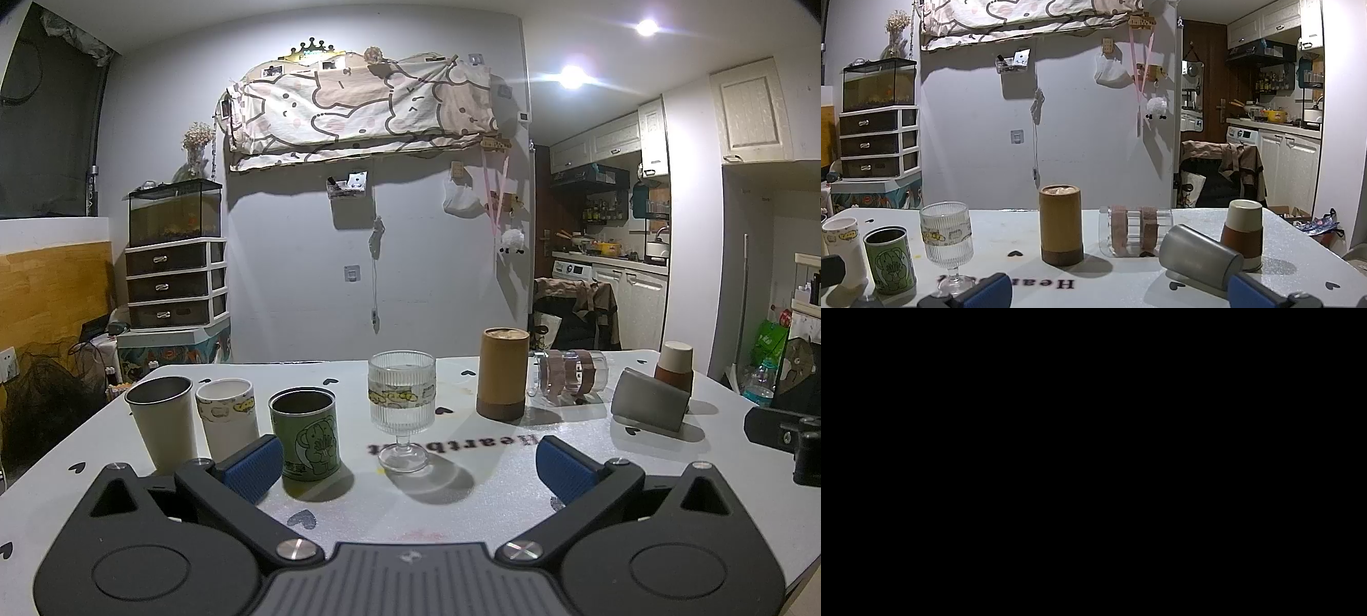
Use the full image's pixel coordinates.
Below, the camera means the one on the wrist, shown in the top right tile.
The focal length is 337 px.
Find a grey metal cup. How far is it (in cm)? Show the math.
Location: (1200, 262)
Endpoints: (1190, 278), (1211, 237)
Apparent size = √((1211 − 1190)² + (278 − 237)²) = 46 px
Actual size ≈ 6.7 cm
Distance = focal length × actual size ÷ apparent size = 337 × 6.7 ÷ 46 = 49.1 cm
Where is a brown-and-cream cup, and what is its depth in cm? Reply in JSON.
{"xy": [1243, 234], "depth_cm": 49.3}
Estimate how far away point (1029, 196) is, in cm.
137.3
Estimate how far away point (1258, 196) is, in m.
1.52
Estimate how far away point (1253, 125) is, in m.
2.75
